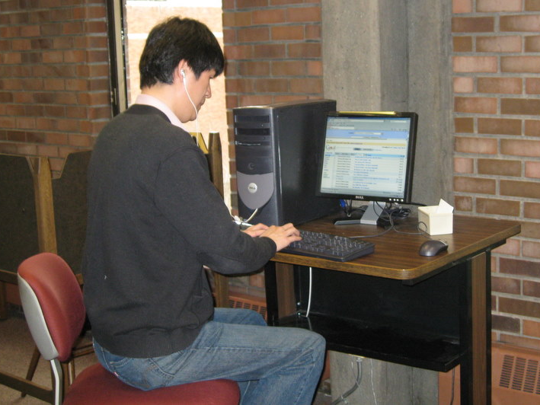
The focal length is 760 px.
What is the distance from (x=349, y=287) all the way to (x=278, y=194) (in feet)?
1.48

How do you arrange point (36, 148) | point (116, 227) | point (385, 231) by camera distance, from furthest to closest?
point (36, 148)
point (385, 231)
point (116, 227)

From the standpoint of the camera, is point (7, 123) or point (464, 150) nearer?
point (464, 150)

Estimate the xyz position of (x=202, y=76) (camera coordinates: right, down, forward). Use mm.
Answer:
(-178, -330, 1992)

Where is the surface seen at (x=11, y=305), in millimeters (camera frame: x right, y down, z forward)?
(-1444, 577, 4237)

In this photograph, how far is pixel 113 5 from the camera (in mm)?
3651

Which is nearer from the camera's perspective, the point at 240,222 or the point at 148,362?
the point at 148,362

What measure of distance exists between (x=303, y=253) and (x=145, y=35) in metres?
1.92

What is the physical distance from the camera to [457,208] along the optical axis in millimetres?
2690

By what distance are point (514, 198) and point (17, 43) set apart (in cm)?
269

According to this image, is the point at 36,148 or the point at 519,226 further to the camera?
the point at 36,148

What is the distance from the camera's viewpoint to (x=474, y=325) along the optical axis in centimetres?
215

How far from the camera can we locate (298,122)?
2.46 m

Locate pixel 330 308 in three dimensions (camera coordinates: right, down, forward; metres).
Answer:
(0.21, 0.37, 2.65)

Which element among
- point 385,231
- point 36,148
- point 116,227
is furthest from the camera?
point 36,148

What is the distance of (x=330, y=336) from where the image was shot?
2396mm

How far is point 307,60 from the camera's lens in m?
2.95

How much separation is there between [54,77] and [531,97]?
2374 millimetres

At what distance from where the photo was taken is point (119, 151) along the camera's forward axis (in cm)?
179

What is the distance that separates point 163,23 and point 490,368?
138 cm

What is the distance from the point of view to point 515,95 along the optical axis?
99.2 inches

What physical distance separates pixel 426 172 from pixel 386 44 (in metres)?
0.47

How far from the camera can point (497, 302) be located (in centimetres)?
269
